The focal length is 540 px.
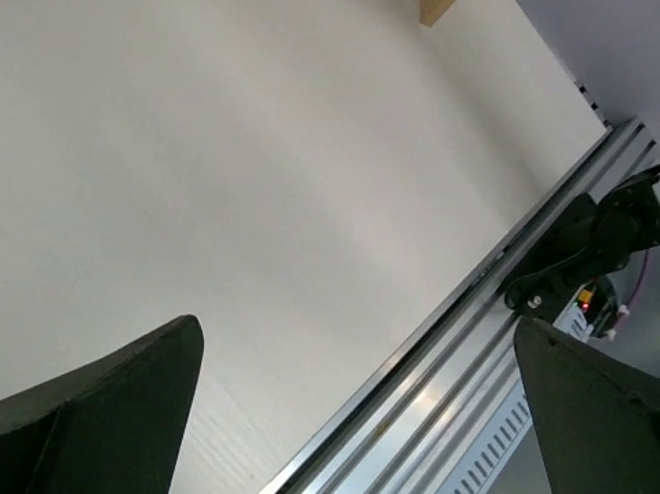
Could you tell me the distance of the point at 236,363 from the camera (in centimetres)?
41.1

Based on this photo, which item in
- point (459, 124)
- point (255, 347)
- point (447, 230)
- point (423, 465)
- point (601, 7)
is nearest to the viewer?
point (255, 347)

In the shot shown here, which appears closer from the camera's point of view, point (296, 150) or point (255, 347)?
point (255, 347)

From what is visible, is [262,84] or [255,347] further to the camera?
[262,84]

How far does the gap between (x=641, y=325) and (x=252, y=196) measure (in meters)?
0.495

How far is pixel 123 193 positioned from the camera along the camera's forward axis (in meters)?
0.412

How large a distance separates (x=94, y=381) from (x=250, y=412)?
1.063 feet

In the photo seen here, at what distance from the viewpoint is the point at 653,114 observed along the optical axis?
74.3cm

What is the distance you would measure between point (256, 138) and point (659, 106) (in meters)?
0.599

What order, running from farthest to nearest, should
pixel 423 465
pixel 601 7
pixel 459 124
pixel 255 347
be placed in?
pixel 601 7 > pixel 459 124 > pixel 423 465 > pixel 255 347

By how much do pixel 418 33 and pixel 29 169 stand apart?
1.382 feet

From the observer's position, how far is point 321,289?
459 millimetres

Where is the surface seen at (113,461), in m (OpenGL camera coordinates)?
(-0.039, -0.038, -0.097)

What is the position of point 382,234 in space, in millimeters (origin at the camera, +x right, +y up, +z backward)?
(49, 11, -503)

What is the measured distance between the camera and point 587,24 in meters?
0.734

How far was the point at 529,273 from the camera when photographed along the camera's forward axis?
1.797ft

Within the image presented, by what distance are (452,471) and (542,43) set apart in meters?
0.561

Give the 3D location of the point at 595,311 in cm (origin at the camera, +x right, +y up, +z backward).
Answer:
(30.8, -7.5, -59.8)

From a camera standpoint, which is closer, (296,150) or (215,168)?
(215,168)

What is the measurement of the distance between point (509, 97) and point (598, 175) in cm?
16.0

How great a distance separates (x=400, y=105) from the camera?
1.838ft

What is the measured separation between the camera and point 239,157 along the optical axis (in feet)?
1.515

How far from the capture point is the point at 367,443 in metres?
0.437
